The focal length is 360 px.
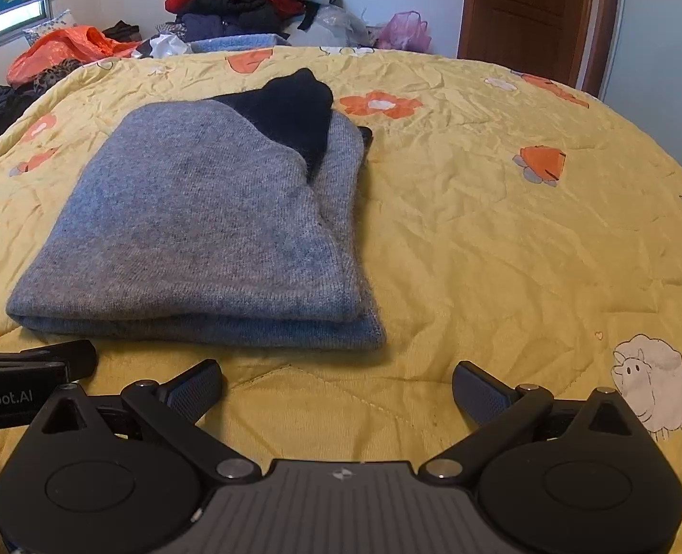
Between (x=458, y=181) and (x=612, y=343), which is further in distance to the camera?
(x=458, y=181)

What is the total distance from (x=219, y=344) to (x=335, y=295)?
6.0 centimetres

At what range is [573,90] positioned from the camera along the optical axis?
0.562 m

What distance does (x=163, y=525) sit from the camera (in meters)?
0.039

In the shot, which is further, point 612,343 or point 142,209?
point 142,209

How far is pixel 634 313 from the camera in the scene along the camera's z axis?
0.165 meters

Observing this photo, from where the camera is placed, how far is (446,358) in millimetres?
152

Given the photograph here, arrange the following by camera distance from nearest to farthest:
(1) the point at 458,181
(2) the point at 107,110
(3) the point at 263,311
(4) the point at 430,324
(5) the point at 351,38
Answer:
(3) the point at 263,311
(4) the point at 430,324
(1) the point at 458,181
(2) the point at 107,110
(5) the point at 351,38

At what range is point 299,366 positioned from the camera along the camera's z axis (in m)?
0.148

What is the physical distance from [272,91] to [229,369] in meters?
0.235

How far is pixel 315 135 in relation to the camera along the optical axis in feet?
0.784

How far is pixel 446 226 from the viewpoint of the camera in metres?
0.217

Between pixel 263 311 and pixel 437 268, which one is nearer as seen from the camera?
pixel 263 311

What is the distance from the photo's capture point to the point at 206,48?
78.2 centimetres

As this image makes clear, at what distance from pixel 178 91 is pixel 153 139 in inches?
12.22

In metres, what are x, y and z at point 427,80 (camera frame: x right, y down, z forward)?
(0.130, -0.298, 0.467)

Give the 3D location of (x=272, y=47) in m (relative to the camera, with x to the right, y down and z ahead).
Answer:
(-0.144, -0.482, 0.623)

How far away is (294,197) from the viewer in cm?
17.6

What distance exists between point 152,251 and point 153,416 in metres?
0.128

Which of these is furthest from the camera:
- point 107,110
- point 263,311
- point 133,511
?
point 107,110

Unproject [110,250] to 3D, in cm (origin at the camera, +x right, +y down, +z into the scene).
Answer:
(-12.9, -1.5, 16.9)

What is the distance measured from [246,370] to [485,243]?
15.7 cm

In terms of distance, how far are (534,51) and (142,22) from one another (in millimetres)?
2836
